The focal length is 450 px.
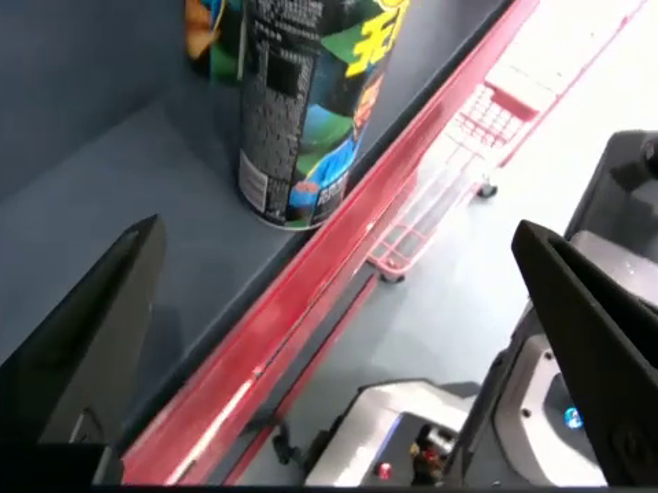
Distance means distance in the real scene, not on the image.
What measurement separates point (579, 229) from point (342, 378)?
2.682ft

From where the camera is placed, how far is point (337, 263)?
0.302 meters

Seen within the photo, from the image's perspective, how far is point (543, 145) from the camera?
5.818 ft

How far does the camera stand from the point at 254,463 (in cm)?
96.9

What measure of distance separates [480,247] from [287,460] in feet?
3.022

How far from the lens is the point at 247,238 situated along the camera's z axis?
0.260m

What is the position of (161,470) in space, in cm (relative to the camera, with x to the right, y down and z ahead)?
(-8.3, 11.0, 21.4)

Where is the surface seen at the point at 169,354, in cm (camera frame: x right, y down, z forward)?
(-8.0, 5.4, 22.0)

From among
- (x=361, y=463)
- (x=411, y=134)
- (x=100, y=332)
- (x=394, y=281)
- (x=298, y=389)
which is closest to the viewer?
(x=100, y=332)

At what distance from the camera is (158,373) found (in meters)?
0.214

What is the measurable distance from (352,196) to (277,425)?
34.18 inches

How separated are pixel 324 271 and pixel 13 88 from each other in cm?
23.3

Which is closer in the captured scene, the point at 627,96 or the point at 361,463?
the point at 361,463

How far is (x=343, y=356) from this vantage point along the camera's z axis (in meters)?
1.202

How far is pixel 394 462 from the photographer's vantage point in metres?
0.924

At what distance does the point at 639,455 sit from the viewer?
0.085 metres

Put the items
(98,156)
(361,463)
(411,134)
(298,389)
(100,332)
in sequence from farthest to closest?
(298,389) > (361,463) > (411,134) > (98,156) > (100,332)

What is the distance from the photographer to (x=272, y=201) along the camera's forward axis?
0.820 feet

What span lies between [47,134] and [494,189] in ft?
5.159

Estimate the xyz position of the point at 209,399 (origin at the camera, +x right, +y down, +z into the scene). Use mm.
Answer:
(-63, 80, 230)

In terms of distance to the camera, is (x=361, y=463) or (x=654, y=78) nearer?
(x=361, y=463)

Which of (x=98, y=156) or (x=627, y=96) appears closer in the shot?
(x=98, y=156)

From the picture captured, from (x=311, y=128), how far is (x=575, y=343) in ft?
0.455
